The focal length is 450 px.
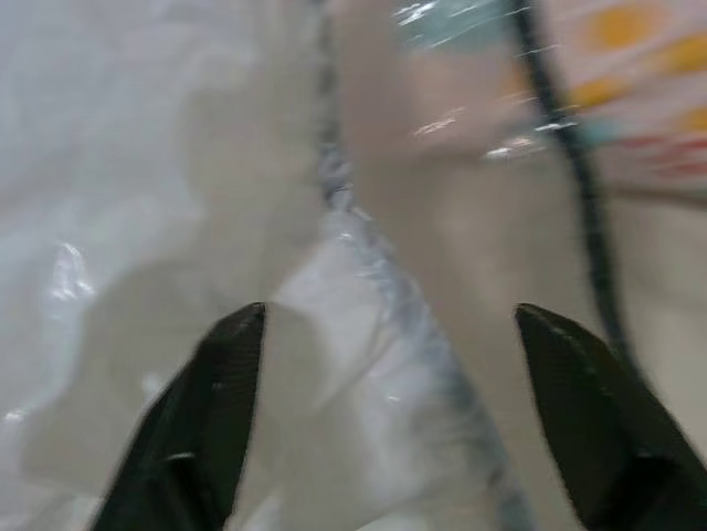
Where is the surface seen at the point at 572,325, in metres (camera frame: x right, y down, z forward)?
(0.047, 0.014, 0.095)

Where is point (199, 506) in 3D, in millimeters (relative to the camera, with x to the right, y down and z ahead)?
(-24, 38, 70)

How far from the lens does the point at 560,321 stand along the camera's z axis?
94mm

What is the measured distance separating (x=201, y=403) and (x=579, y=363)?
6.8cm

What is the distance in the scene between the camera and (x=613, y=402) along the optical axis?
71 millimetres

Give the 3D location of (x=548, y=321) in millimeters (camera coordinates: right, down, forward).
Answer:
(42, 13, 96)

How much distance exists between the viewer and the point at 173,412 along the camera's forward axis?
2.83 inches

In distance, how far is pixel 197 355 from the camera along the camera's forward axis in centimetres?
8.3

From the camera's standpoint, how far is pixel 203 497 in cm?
7.0

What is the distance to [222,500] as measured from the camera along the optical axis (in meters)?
0.07

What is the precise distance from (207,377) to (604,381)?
6.9cm

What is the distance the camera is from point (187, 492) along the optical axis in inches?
2.68

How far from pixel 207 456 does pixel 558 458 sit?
6.6 centimetres

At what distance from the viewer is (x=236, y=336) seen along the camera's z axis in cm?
8.8

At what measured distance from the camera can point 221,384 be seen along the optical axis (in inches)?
3.09
